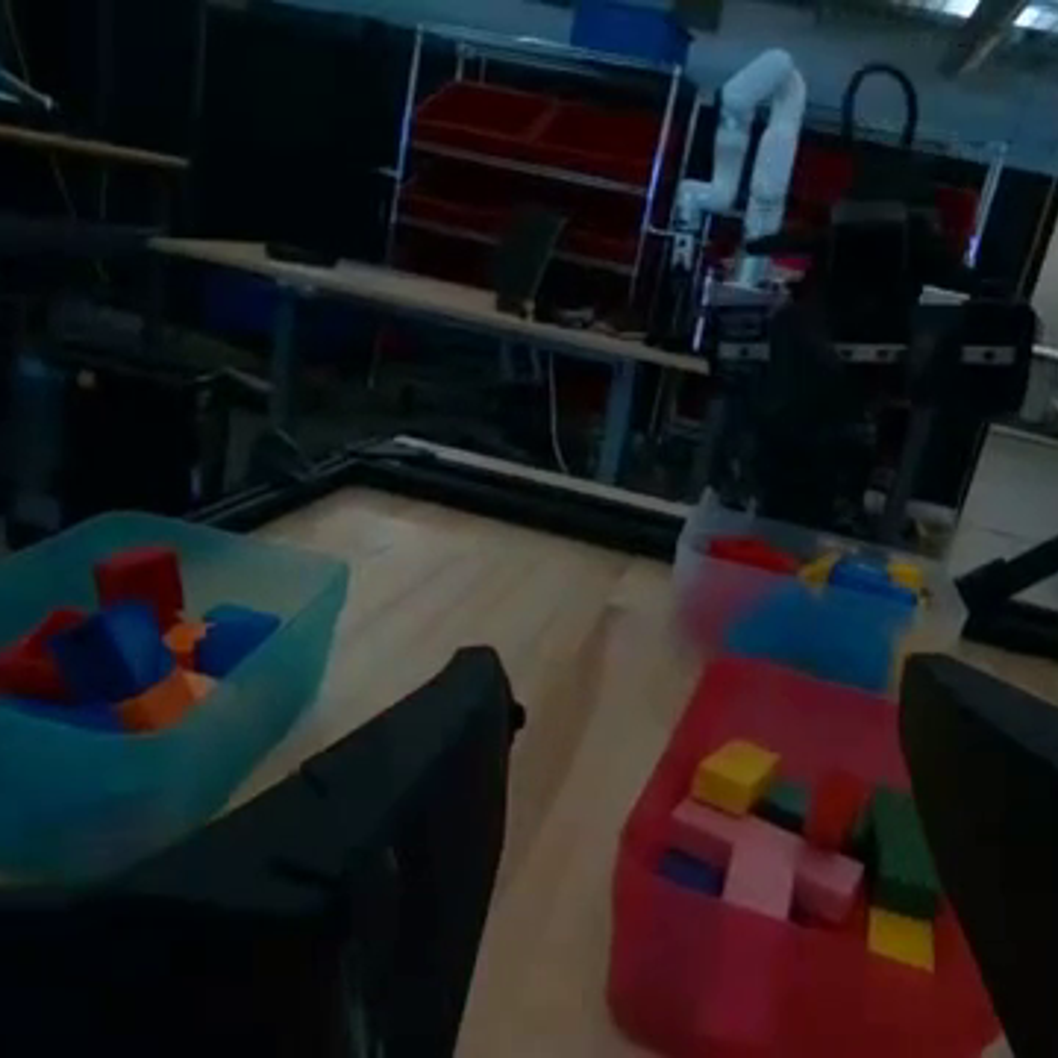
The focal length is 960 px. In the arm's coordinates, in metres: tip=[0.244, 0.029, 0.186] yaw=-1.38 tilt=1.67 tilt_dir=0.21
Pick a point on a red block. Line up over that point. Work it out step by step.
Red block: pixel (136, 577)
Spot straight below the gripper: below the image
Error right in the image ≈ -0.217 m
Error up in the image ≈ 0.310 m
Image right, in the arm's axes = (cos(yaw), sin(yaw)) = (cos(-1.38), sin(-1.38)) = (0.190, -0.982)
Image up, in the arm's axes = (-sin(yaw), cos(yaw)) = (0.982, 0.190)
Move = error right × image right + error up × image up = -0.217 × (0.190, -0.982) + 0.310 × (0.982, 0.190) = (0.263, 0.272) m
Goal = tip + move = (0.244, 0.029) + (0.263, 0.272) = (0.507, 0.301) m
Distance to move = √(0.263² + 0.272²) = 0.378 m
Already lined up (within 0.02 m)? 0.378 ≥ 0.02, so no
